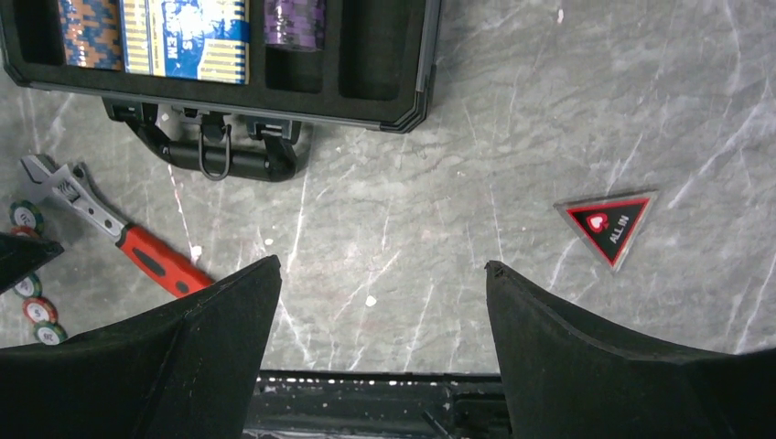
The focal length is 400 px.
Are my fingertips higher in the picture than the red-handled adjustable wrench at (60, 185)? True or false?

False.

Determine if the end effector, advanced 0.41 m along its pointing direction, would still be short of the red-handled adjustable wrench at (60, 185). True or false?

false

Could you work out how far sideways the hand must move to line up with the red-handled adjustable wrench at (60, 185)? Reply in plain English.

It comes to 0.31 m to the left.

